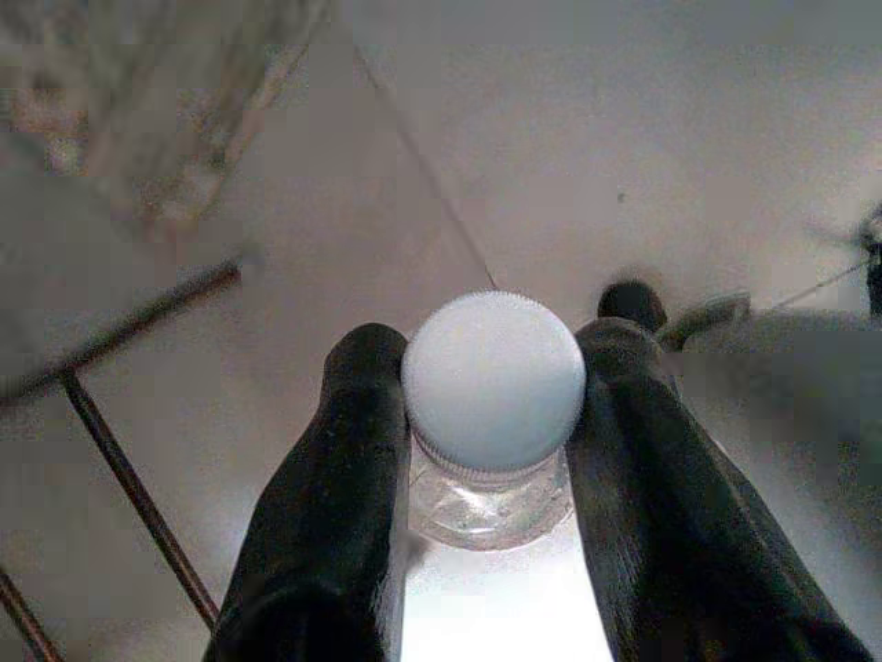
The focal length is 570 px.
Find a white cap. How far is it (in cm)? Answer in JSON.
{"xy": [494, 366], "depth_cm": 8.6}
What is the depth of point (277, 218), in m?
0.640
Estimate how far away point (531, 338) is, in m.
0.087
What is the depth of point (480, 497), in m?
0.097
